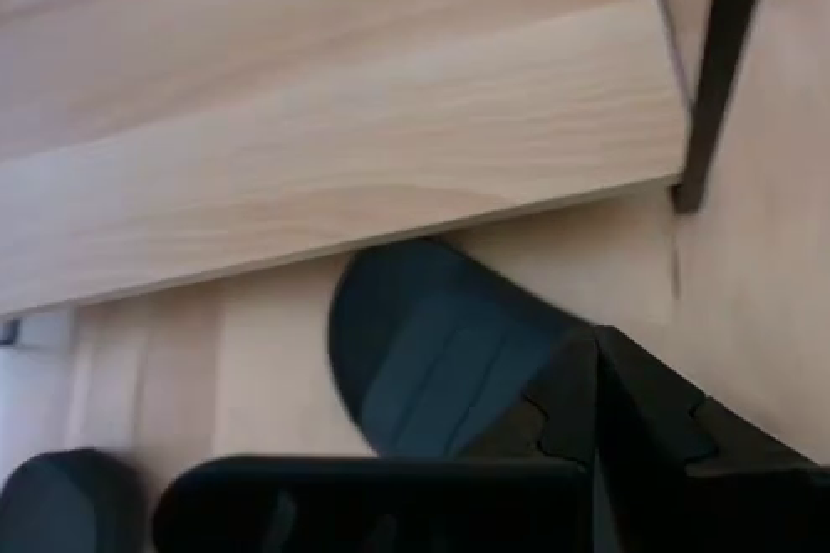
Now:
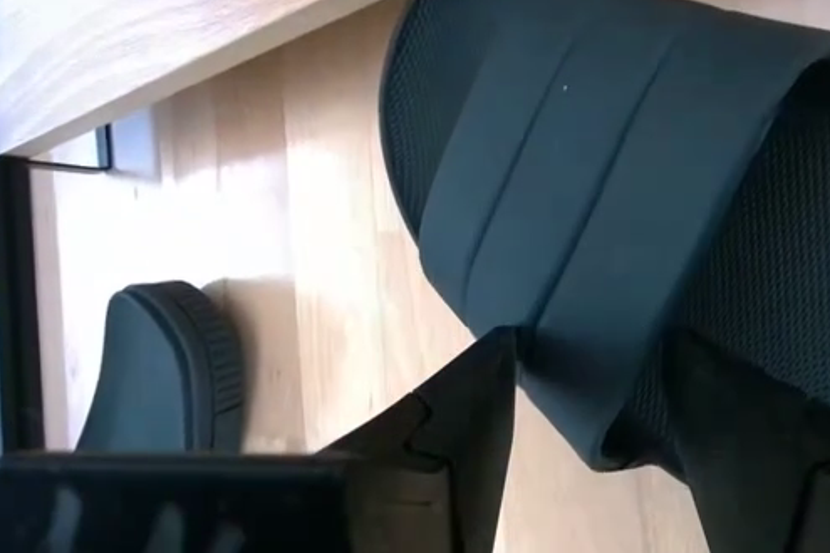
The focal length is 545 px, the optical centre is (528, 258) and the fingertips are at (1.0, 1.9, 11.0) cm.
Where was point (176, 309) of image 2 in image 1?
[93, 470]
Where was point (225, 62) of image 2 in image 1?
[171, 283]
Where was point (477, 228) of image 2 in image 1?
[402, 409]
